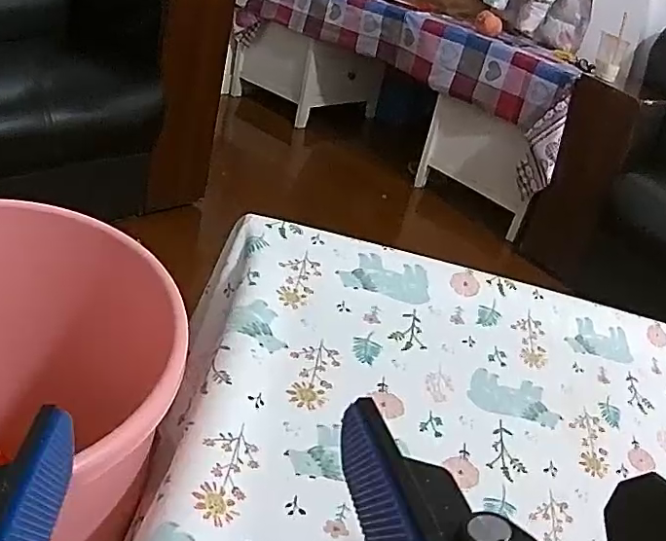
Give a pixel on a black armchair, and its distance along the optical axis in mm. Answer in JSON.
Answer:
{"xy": [1, 47], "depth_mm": 1173}

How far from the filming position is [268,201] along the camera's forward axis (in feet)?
5.15

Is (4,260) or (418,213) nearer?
(4,260)

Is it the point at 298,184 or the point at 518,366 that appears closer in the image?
the point at 518,366

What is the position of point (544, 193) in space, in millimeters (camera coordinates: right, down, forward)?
(578, -201, 1542)

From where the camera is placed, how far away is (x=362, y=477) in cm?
10.9

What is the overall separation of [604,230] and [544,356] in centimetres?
118.4

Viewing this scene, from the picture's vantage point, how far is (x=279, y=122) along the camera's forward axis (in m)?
2.13

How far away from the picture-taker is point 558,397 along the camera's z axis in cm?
37.0

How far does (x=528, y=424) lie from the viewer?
0.34m

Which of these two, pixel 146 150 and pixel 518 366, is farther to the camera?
pixel 146 150

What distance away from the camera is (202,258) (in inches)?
50.10

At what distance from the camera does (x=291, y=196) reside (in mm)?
1642

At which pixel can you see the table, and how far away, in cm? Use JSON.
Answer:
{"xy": [497, 357], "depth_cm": 39.0}

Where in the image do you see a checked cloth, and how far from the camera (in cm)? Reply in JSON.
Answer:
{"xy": [410, 28], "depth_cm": 168.5}

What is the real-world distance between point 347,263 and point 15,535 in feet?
1.17

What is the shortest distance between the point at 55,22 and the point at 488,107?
3.861ft

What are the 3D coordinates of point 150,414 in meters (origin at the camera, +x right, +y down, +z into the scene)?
(-0.071, 0.057, 0.225)

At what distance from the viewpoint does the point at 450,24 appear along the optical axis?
1613 mm

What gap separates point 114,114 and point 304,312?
2.916ft
